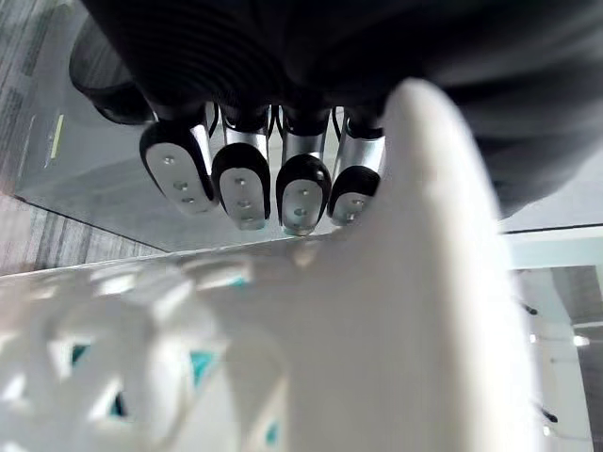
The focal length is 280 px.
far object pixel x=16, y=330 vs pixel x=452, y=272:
Pixel x=16, y=330.
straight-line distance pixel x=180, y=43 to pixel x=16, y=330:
87 millimeters.
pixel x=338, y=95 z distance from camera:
60 millimeters.
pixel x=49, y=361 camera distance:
72 millimeters.
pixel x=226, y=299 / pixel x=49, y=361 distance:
48 millimeters.
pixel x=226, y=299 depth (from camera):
71 millimeters.
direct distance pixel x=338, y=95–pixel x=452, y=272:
42 millimeters.
